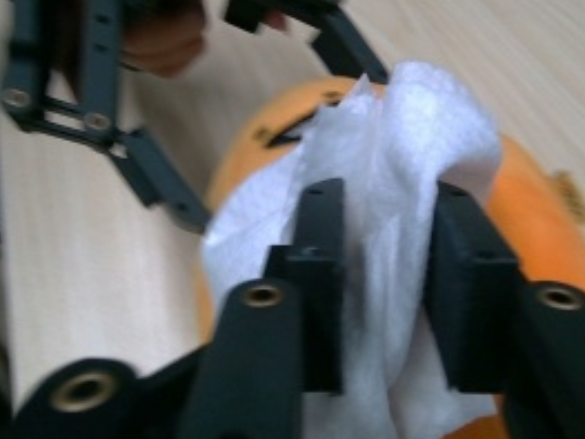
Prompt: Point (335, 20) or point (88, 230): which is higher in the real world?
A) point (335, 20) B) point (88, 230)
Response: A

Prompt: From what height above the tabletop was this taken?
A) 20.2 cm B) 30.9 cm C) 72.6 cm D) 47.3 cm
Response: A

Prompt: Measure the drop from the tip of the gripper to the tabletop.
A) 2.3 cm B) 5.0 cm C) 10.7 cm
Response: C

